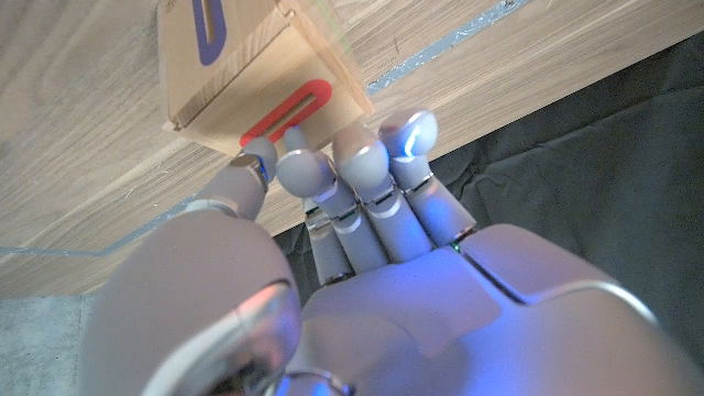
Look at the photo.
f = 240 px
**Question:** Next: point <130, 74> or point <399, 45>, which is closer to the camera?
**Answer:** point <130, 74>

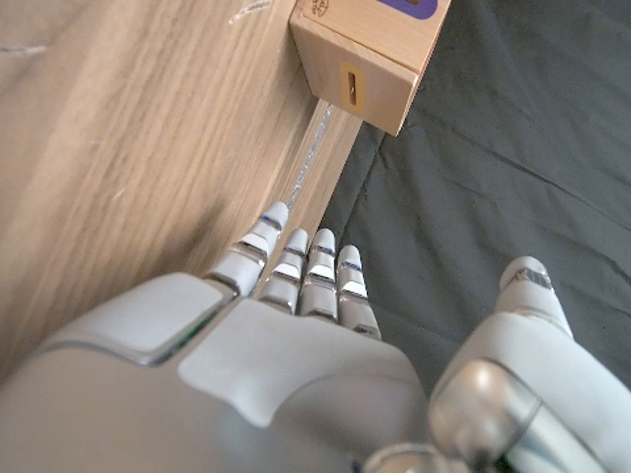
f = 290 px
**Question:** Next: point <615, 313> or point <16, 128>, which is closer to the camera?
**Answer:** point <16, 128>

